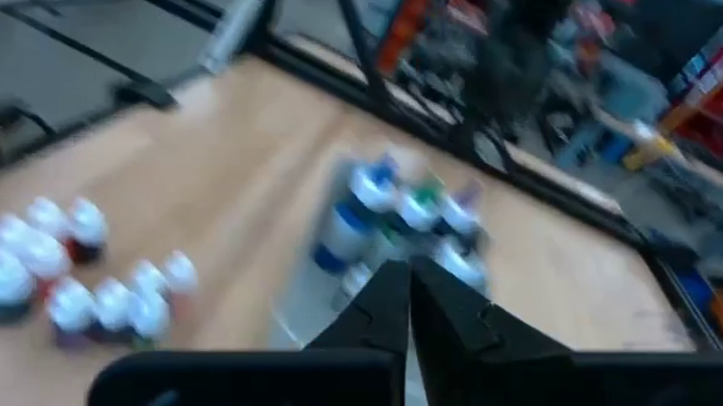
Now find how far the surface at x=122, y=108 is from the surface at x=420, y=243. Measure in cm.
Approximately 33 cm.
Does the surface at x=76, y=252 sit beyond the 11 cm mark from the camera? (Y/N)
Y.
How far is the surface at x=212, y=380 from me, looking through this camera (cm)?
Approximately 4 cm.
